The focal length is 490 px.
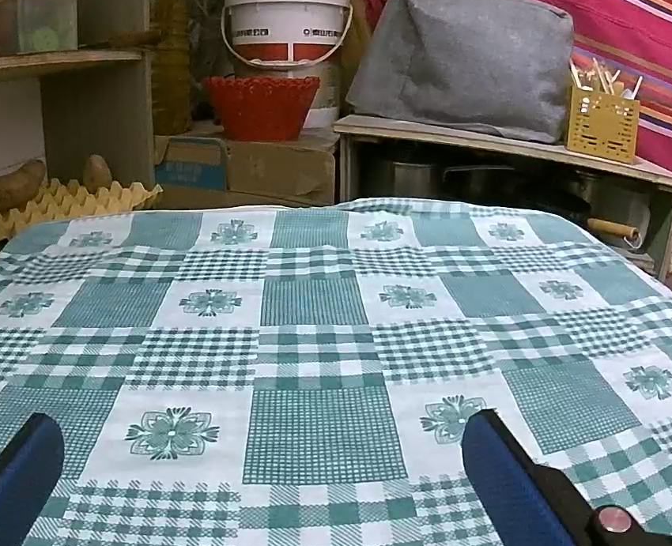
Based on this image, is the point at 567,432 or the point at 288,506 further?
the point at 567,432

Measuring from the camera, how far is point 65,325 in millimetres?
324

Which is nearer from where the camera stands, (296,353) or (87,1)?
(296,353)

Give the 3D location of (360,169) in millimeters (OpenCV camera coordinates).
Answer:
(57, -226, 1056)

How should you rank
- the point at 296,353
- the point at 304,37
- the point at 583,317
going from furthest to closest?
the point at 304,37
the point at 583,317
the point at 296,353

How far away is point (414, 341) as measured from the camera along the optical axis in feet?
1.114

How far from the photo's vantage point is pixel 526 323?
0.371m

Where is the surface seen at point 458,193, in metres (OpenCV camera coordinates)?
(0.297, -0.189, 1.137)

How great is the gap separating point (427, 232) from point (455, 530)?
1.295ft

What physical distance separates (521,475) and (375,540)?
0.126m

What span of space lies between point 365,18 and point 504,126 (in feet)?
1.632

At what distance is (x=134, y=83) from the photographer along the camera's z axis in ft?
2.623

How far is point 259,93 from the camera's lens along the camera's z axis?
34.27 inches

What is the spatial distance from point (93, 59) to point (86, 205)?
25.7 centimetres

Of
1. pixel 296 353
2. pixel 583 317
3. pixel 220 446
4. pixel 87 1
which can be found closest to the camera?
pixel 220 446

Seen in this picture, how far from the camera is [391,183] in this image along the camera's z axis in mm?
1039

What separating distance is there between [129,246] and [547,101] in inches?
33.55

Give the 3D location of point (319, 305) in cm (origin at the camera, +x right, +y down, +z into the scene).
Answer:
(-1.3, 2.5, 38.2)

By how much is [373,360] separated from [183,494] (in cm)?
15.4

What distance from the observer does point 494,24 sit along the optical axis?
87.5cm

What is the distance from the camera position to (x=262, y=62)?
1026 millimetres

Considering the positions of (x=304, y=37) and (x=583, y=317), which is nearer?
(x=583, y=317)

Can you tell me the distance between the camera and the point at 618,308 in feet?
1.316
